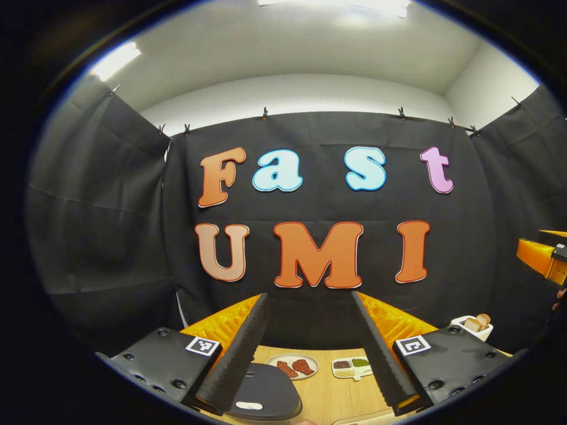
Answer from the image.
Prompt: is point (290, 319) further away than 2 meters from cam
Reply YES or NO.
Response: NO.

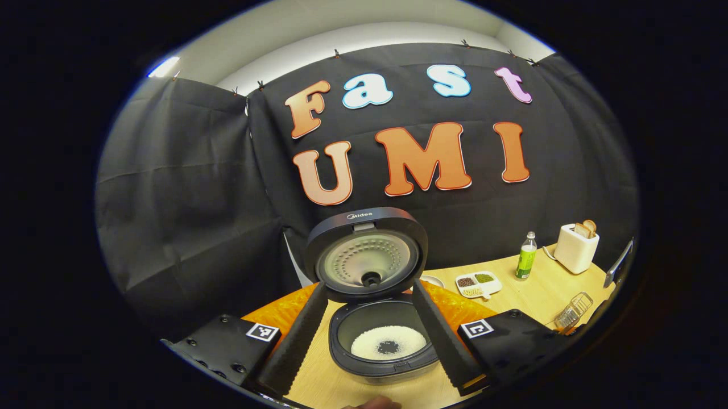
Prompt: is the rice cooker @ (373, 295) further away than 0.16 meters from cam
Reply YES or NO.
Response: YES.

